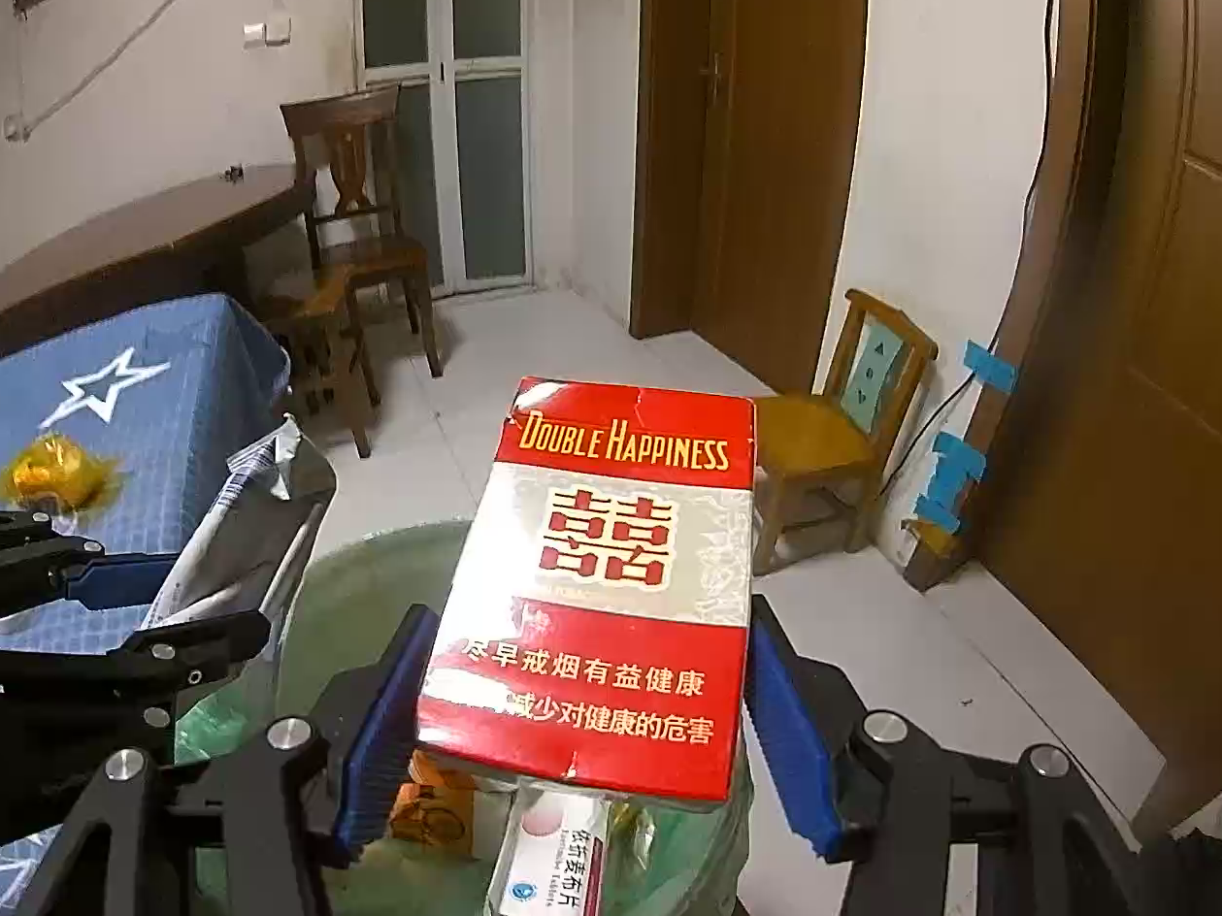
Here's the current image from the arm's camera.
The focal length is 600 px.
Set the gripper width for the red carton seen at (591,637): how wide is it? In inches, please.
2.1
Give the depth of the red carton seen at (591,637) relative to the camera. In inches, please.
3.9
